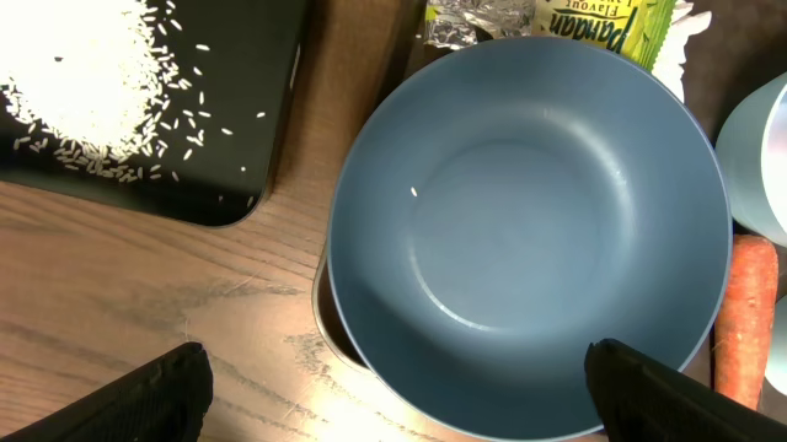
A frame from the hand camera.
### If the robot kept only the left half of the image, would the carrot still be visible?
no

### Suppose the large dark blue round dish located at (531, 232) gets bumped rightward in the photo. Does that move it toward the centre?
no

